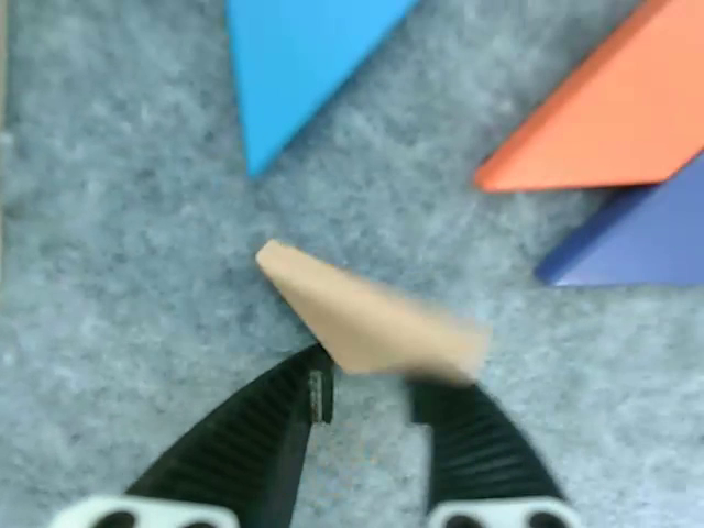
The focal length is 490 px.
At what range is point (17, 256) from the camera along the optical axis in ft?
0.310

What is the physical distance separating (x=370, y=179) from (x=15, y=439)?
0.106 metres

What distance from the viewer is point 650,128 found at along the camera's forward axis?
75mm

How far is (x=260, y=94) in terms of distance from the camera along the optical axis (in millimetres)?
72

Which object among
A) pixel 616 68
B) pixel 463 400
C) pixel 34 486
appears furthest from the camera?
pixel 34 486

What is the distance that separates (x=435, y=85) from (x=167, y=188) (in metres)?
0.049

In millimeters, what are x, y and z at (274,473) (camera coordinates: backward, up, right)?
(-84, -35, -15)

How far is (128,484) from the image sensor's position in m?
0.124

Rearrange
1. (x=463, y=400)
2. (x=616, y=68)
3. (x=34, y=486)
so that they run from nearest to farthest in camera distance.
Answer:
(x=616, y=68), (x=463, y=400), (x=34, y=486)

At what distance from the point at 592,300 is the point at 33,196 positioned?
0.104 metres

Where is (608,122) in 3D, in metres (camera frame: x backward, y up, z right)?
(-0.074, 0.021, 0.036)

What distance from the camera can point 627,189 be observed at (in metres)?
0.085

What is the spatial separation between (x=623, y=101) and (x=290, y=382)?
0.077 metres

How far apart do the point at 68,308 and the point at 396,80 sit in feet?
0.254

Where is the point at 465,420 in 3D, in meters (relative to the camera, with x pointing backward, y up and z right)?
(-0.093, -0.029, 0.019)

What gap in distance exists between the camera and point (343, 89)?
0.257 ft

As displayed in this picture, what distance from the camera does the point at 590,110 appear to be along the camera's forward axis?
74 mm

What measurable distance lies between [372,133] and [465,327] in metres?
0.042

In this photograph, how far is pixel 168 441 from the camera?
116mm

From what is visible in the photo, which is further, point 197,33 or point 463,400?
point 463,400

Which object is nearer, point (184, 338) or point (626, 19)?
point (626, 19)

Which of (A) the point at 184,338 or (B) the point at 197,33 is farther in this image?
(A) the point at 184,338

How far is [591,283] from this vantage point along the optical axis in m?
0.087
